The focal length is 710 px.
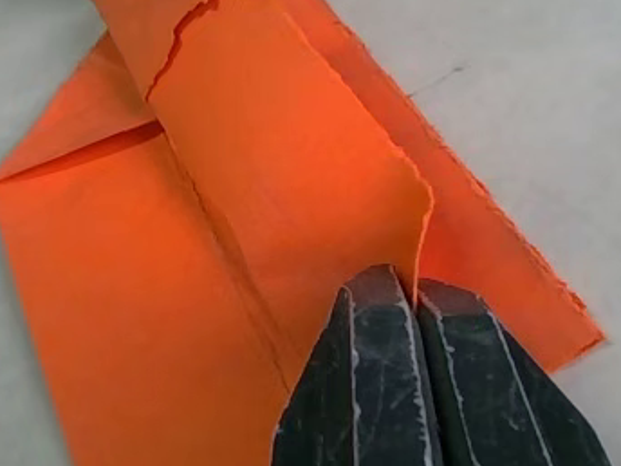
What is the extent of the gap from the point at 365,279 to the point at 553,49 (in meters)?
0.080

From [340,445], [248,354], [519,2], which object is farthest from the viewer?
[519,2]

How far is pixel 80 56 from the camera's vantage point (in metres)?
0.159

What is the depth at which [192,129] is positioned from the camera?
124 mm

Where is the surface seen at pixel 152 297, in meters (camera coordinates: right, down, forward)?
(-0.026, 0.010, 0.118)

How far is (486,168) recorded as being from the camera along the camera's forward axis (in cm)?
12.6

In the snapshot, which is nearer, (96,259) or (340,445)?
(340,445)

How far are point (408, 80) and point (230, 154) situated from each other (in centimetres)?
4.3

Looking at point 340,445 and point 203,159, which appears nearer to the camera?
point 340,445

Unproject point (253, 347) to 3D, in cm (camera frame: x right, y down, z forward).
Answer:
(-0.8, 1.7, 10.8)

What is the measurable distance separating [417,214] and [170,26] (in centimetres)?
6.5

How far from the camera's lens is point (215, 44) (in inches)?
5.03

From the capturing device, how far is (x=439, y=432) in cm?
6.3

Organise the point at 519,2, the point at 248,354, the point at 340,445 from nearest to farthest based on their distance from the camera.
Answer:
the point at 340,445, the point at 248,354, the point at 519,2

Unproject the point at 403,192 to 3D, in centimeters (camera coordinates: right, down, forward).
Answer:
(1.4, -0.6, 10.3)

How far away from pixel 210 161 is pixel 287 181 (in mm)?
17

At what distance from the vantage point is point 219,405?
0.350ft

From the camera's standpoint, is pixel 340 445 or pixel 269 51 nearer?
pixel 340 445

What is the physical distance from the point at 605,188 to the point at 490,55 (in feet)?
0.124

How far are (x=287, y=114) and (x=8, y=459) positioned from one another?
71 mm

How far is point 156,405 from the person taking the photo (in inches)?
4.34

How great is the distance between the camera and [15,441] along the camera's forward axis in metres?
0.117

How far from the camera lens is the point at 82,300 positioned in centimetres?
12.3
